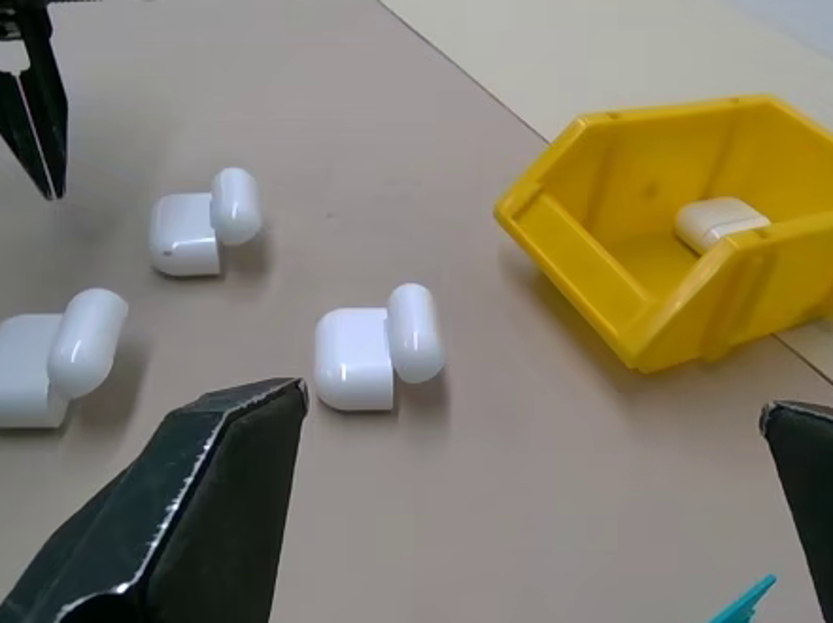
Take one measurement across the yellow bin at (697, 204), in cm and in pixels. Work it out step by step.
Real span ≈ 14.6 cm
Edges: (599, 113), (819, 318)
Apparent span = √((819 − 599)² + (318 − 113)²) = 301 px
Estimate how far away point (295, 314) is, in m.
0.320
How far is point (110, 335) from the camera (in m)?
0.260
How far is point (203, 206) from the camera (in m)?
0.336
